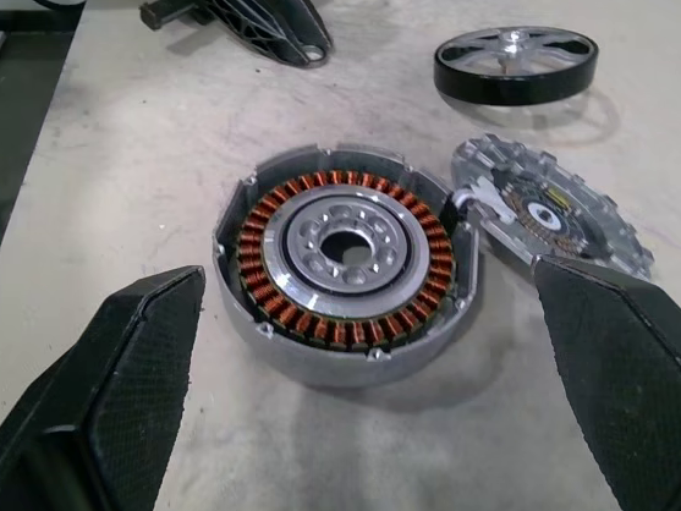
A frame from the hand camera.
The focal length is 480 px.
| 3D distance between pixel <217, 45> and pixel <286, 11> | 0.046 meters |
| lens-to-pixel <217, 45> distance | 0.276 meters |
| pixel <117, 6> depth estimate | 0.301 meters |
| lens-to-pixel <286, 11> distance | 0.278 meters |
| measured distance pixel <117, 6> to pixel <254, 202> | 0.214 meters |
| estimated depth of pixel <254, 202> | 0.184 meters |
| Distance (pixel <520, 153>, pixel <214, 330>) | 0.152 meters |
